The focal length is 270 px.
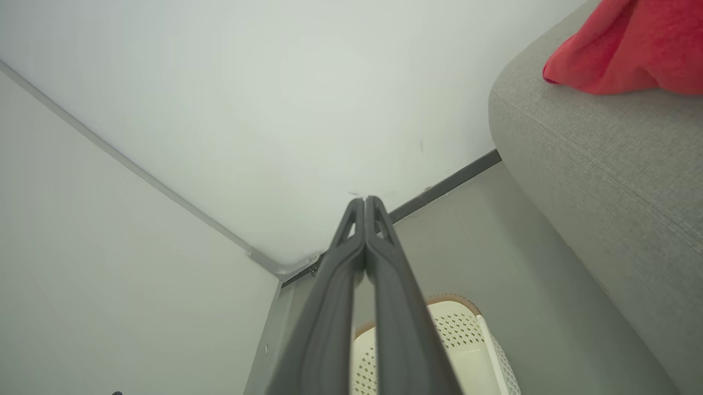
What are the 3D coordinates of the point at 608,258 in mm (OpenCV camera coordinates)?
(240, 58, 244)

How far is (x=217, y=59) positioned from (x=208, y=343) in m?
0.79

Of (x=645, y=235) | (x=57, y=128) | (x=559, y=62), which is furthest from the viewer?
(x=57, y=128)

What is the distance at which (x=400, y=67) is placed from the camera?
0.68 metres

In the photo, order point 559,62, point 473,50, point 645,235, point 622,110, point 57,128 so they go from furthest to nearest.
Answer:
point 57,128 > point 473,50 > point 559,62 > point 622,110 > point 645,235

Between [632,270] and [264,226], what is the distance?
3.224ft

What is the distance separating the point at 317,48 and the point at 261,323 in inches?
34.93

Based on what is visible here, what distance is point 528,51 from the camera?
41.6 cm

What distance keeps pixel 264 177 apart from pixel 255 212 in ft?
0.52

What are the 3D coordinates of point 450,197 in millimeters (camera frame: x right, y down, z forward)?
(314, 4, 853)

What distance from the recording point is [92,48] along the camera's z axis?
0.68m

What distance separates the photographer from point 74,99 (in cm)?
76.3

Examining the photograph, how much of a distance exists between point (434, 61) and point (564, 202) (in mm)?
508

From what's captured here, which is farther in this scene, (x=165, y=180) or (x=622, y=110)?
(x=165, y=180)

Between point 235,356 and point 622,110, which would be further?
point 235,356

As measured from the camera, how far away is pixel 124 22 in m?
0.64

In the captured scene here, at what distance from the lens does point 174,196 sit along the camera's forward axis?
953 millimetres

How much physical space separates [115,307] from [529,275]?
97.0cm

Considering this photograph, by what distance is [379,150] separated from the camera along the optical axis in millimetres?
819

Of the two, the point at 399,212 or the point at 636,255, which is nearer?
the point at 636,255

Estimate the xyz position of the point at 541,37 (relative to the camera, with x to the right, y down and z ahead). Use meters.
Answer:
(0.303, -0.253, 0.418)

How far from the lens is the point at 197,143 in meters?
0.84

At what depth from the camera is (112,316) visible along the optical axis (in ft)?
2.12
